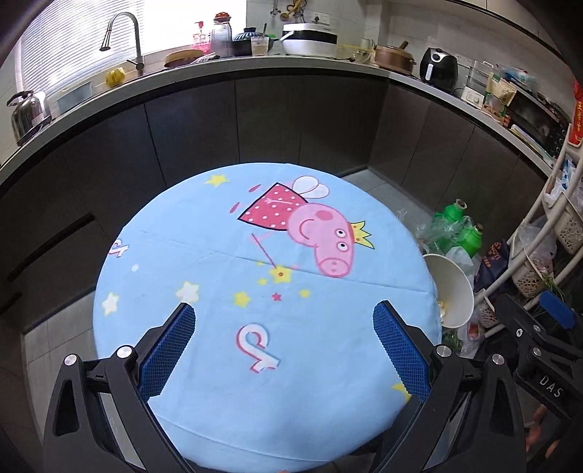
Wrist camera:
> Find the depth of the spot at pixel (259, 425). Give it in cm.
18.0
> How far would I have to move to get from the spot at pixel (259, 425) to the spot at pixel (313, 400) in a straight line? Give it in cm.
6.7
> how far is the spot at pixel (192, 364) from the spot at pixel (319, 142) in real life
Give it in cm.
117.3
